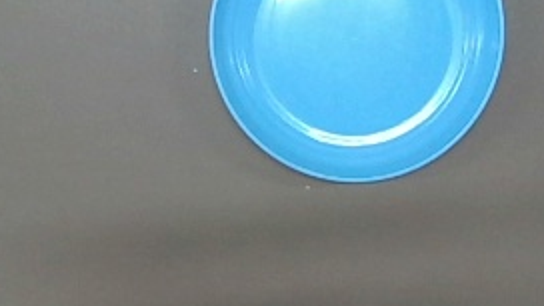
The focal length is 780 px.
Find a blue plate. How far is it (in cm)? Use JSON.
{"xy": [357, 25], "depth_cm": 53.6}
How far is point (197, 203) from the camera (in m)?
0.56
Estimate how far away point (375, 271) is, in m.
0.57
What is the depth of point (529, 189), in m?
0.56
